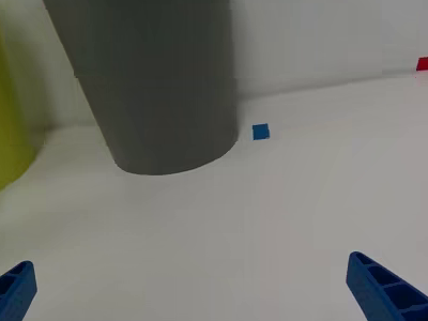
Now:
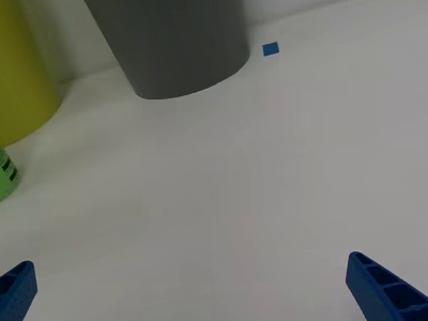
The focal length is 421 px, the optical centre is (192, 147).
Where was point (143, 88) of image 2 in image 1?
[124, 159]
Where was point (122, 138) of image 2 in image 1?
[94, 218]
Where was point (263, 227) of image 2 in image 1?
out of view
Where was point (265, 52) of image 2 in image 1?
[255, 136]
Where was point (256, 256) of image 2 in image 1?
out of view
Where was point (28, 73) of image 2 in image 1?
[3, 128]
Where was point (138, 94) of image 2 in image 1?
[118, 164]
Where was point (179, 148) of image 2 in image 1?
[154, 243]
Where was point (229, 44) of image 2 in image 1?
[219, 126]
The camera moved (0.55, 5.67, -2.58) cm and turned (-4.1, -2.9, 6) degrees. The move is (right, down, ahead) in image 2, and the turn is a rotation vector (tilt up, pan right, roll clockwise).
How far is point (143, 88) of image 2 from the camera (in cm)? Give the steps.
Match in image 1: (124, 159)
Lens distortion: small
With the camera's turn undone = (124, 159) rotated by (4.1, 2.9, -6) degrees = (146, 135)
Disparity in y = 135 - 88 = 47 px
Pixels from centre = 135 - 147 = -12 px
Depth = (focal length * move down - pixels from centre * move ahead) / disparity = (421 * 5.67 - (-12) * (-2.58)) / 47 = (2387.07 - 30.96) / 47 = 2356.11 / 47 = 50.1 cm
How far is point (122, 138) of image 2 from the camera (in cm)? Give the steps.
Match in image 1: (94, 218)
Lens distortion: small
With the camera's turn undone = (94, 218) rotated by (4.1, 2.9, -6) degrees = (123, 195)
Disparity in y = 195 - 138 = 57 px
Pixels from centre = 195 - 147 = 48 px
Depth = (focal length * move down - pixels from centre * move ahead) / disparity = (421 * 5.67 - 48 * (-2.58)) / 57 = (2387.07 - (-123.84)) / 57 = 2510.91 / 57 = 44.1 cm
